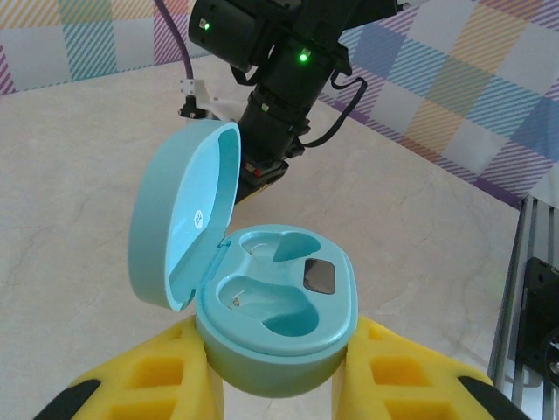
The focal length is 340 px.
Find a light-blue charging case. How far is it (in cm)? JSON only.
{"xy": [266, 349], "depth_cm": 6.7}
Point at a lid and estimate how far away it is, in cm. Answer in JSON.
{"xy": [177, 178], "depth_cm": 7.2}
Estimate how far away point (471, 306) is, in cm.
41.3
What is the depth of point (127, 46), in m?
0.632
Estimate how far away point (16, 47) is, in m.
0.491
